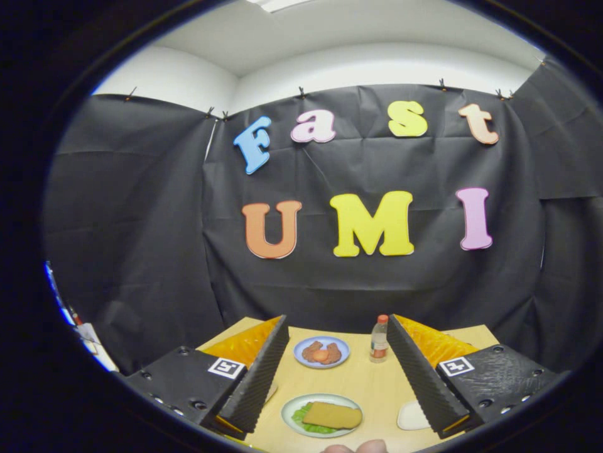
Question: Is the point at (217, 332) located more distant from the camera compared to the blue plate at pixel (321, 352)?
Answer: Yep

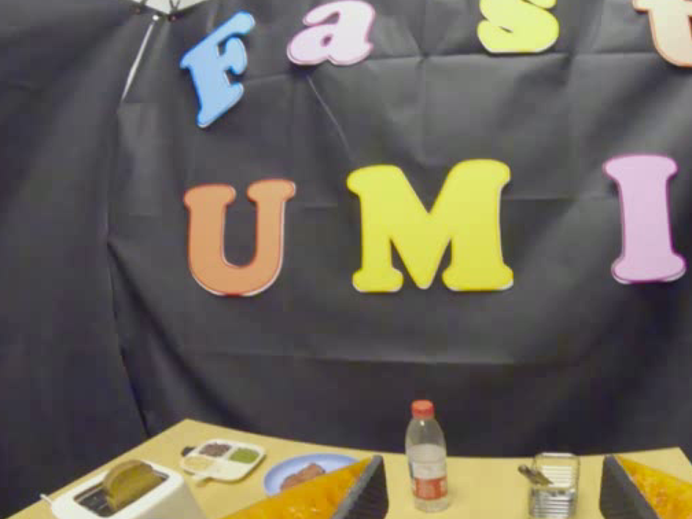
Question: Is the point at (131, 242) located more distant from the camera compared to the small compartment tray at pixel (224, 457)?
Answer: Yep

